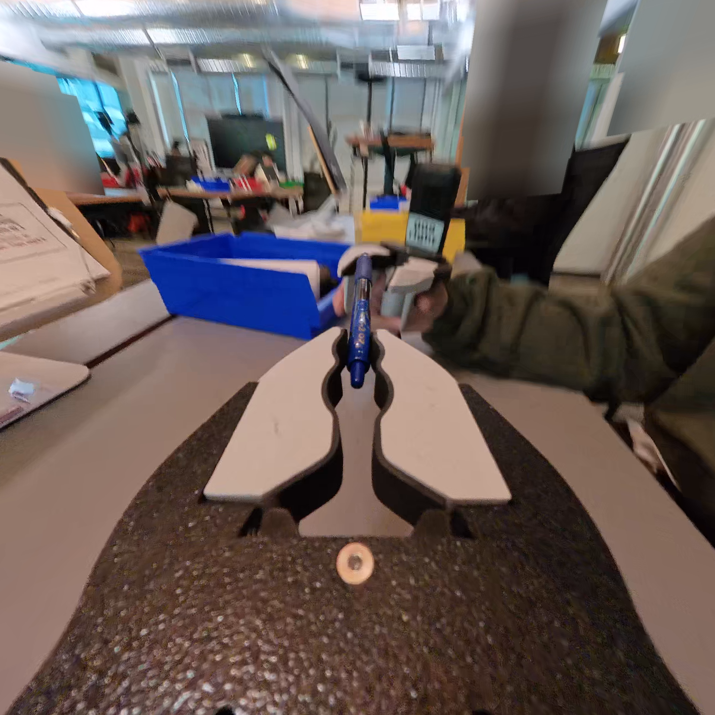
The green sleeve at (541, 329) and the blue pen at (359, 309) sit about 0.31 metres from each other.
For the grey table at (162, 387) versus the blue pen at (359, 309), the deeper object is the grey table.
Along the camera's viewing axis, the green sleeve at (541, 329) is 0.36 metres out.
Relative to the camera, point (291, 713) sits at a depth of 0.04 metres.
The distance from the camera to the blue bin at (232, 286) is 0.42 metres.
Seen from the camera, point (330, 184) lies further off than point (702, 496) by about 0.87 metres.
